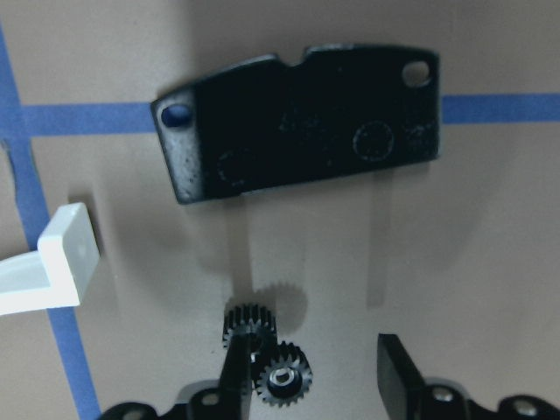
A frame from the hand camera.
Prompt: I need to know which is nearer the camera, the spot at pixel [395, 301] or the spot at pixel [63, 47].
A. the spot at pixel [395, 301] B. the spot at pixel [63, 47]
Response: B. the spot at pixel [63, 47]

Prompt: I need to know which is nearer the camera, the spot at pixel [133, 201] or the spot at pixel [500, 388].
A. the spot at pixel [500, 388] B. the spot at pixel [133, 201]
Response: B. the spot at pixel [133, 201]

Prompt: I need to know which is nearer the camera, the spot at pixel [19, 293] or the spot at pixel [495, 364].
A. the spot at pixel [19, 293] B. the spot at pixel [495, 364]
Response: A. the spot at pixel [19, 293]

Prompt: Estimate depth: the spot at pixel [529, 404].
A. 19.4 cm B. 10.1 cm C. 5.3 cm D. 2.7 cm
Response: B. 10.1 cm

